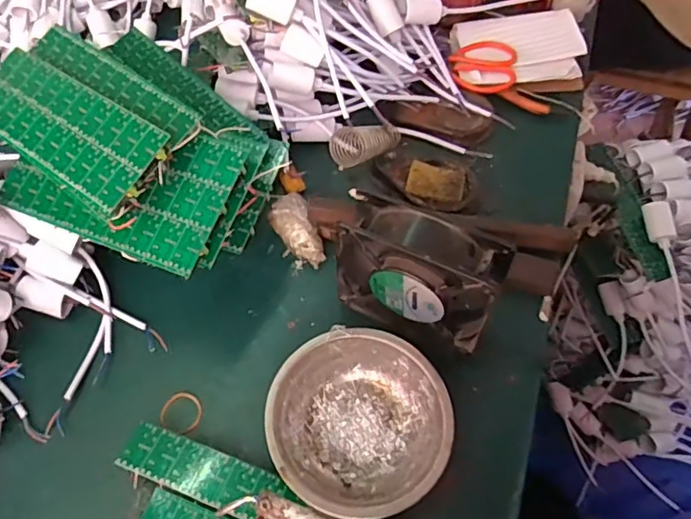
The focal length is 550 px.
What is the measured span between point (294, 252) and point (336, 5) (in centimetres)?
26.3

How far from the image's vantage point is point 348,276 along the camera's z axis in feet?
1.52

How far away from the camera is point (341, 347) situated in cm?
43.8

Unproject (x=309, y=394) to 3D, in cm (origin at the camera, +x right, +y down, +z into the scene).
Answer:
(-2.9, 10.5, 43.6)

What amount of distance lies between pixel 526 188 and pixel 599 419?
390 mm

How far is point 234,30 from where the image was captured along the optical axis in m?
0.56

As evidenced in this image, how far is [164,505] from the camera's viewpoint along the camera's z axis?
0.39 metres

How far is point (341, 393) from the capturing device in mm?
445

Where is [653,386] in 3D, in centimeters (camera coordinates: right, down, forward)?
(42.4, 17.3, 81.7)

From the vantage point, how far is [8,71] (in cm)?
45.7

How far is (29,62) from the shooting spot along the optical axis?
1.497ft

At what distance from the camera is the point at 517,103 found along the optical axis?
2.016 ft

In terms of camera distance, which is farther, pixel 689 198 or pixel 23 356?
pixel 689 198

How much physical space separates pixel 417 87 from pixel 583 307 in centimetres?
40.5

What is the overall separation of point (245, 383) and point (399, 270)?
161 mm

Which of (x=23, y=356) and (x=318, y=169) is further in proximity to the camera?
(x=318, y=169)

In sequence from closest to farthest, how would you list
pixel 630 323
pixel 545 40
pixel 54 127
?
pixel 54 127 → pixel 545 40 → pixel 630 323

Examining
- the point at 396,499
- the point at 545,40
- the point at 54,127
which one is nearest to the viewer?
the point at 396,499

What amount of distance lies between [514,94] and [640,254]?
24.0 centimetres

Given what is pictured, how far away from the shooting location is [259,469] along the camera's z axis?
0.41m

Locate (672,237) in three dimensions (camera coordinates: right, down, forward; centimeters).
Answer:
(37.2, -2.7, 66.8)

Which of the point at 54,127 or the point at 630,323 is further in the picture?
the point at 630,323

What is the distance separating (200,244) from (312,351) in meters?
0.12
